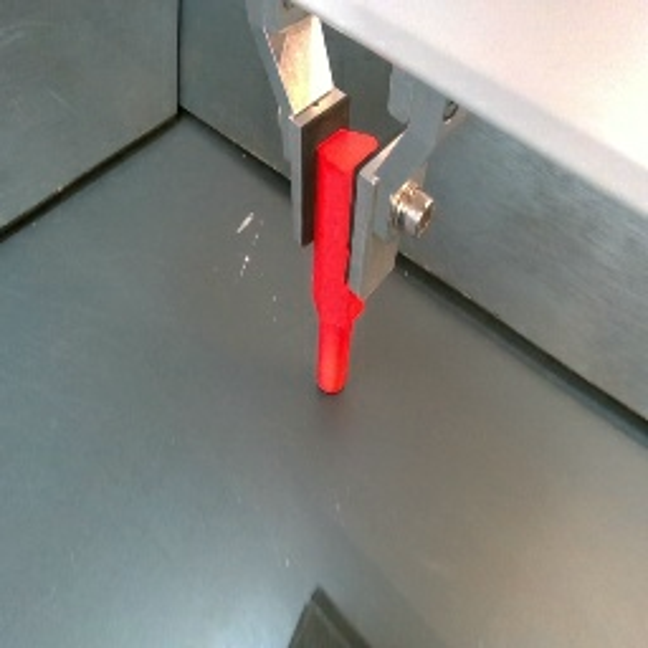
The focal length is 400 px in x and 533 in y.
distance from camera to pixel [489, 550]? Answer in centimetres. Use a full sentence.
Relative to the camera, pixel [489, 550] sits at a depth of 16.4 cm.
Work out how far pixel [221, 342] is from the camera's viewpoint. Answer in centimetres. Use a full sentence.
From the viewpoint of this photo, pixel [221, 342] is 21.9 cm away.
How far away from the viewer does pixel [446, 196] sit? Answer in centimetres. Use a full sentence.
The camera sees pixel [446, 196] at a depth of 22.8 cm.
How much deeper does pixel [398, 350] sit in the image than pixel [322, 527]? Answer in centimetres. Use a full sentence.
The range offset of pixel [398, 350] beyond pixel [322, 527] is 4.6 cm.
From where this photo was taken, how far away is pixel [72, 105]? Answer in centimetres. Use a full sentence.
Pixel [72, 105] lies at roughly 28.5 cm from the camera.
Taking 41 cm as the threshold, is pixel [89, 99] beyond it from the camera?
no
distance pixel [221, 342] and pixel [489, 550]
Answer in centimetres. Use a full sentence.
Taking depth into account, pixel [221, 342] and pixel [489, 550] are 15.0 cm apart.
